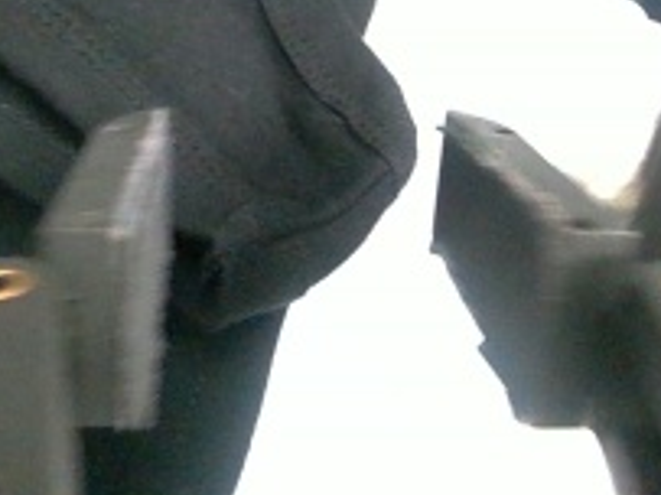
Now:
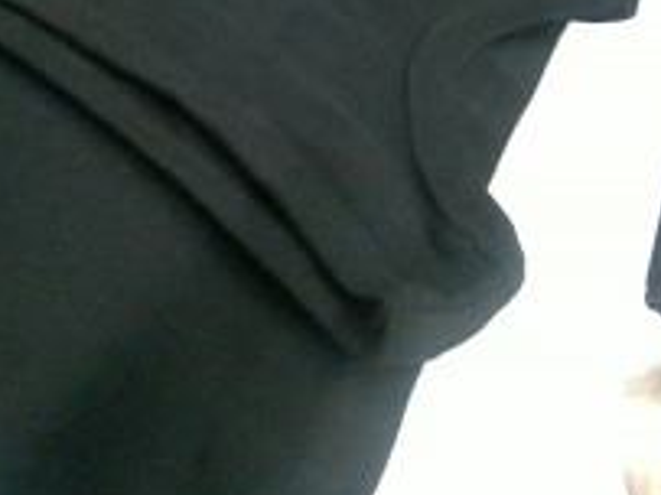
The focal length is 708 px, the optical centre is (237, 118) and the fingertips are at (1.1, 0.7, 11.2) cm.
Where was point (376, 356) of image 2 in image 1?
[218, 312]
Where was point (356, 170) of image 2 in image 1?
[175, 39]
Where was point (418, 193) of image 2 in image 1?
[270, 58]
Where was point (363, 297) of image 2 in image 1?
[191, 236]
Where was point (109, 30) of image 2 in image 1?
out of view
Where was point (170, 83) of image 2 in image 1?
out of view
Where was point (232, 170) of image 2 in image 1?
out of view
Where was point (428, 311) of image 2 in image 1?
[282, 237]
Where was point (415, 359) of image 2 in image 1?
[276, 303]
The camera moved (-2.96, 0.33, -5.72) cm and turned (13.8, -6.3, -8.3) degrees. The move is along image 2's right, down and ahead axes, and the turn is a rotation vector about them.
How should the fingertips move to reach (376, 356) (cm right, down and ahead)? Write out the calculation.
In image 1: (218, 312)
Lens distortion: small
Corrected for the turn = (218, 312) rotated by (-13.8, 6.3, 8.3) degrees = (254, 513)
Shift in y = 513 - 356 = 157 px
Pixels from centre = 513 - 118 = 395 px
Depth = (focal length * move down - pixels from centre * move ahead) / shift = (708 * 0.33 - 395 * (-5.72)) / 157 = (233.64 - (-2259.4)) / 157 = 2493.04 / 157 = 15.9 cm
Right of the camera = (x - centre x) * depth / focal length = (376 - 237) * 15.9 / 708 = 3.1 cm
Down from the camera = (y - centre y) * depth / focal length = (356 - 118) * 15.9 / 708 = 5.3 cm
Offset = (right, down, depth) - fingertips = (3.1, 5.3, 15.9) - (1.1, 0.7, 11.2) = (2.0, 4.6, 4.7) cm
Between the fingers? no
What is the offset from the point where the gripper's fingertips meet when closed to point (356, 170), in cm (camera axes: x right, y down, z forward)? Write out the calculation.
In image 1: (175, 39)
Lens distortion: small
Corrected for the turn = (175, 39) rotated by (-13.8, 6.3, 8.3) degrees = (253, 207)
Shift in x = 253 - 356 = -103 px
Pixels from centre = 253 - 237 = 16 px
Depth = (focal length * move right - pixels from centre * move ahead) / shift = (708 * (-2.96) - 16 * (-5.72)) / (-103) = (-2095.68 - (-91.52)) / (-103) = -2004.16 / (-103) = 19.5 cm
Right of the camera = (x - centre x) * depth / focal length = (356 - 237) * 19.5 / 708 = 3.3 cm
Down from the camera = (y - centre y) * depth / focal length = (170 - 118) * 19.5 / 708 = 1.4 cm
Offset = (right, down, depth) - fingertips = (3.3, 1.4, 19.5) - (1.1, 0.7, 11.2) = (2.2, 0.7, 8.3) cm
Between the fingers? no
